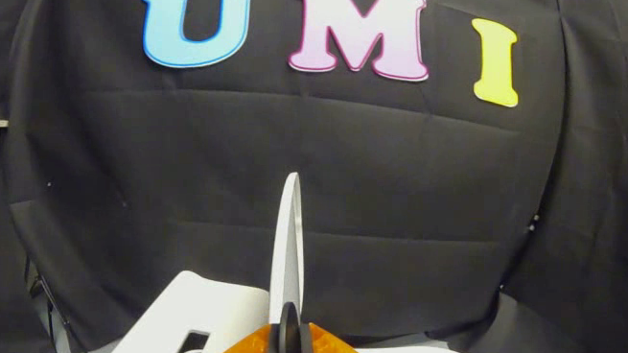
distance from camera to the point at (x=472, y=186): 0.864 m
which nearer the point at (x=185, y=311) vs the point at (x=271, y=37): the point at (x=185, y=311)
sensor-to-point at (x=480, y=143) distance: 0.829 m
the point at (x=389, y=269) depth from viewpoint: 0.935 m
the point at (x=389, y=269) / the point at (x=480, y=143) distance: 0.535 m
the point at (x=49, y=270) z-depth: 0.785 m
